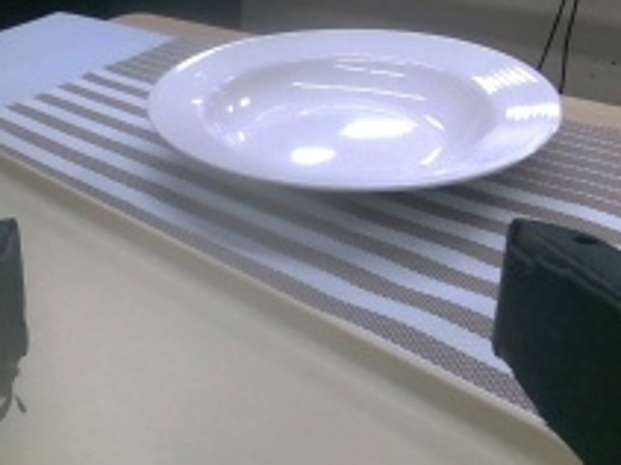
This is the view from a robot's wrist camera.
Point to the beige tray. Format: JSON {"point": [198, 407]}
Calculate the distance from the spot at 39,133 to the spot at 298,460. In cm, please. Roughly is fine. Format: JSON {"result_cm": 28}
